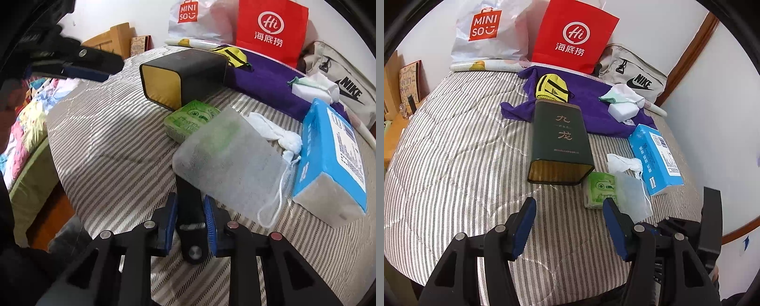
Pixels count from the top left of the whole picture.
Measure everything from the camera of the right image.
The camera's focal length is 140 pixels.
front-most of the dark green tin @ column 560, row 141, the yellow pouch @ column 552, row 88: The dark green tin.
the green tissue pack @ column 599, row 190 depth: 20.4 centimetres.
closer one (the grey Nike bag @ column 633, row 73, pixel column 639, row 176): Pixel column 639, row 176.
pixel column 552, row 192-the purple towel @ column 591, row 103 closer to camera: Pixel column 552, row 192.
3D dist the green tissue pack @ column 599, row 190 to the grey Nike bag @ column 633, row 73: 48.8 centimetres.
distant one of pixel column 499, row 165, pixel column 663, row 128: Pixel column 663, row 128.
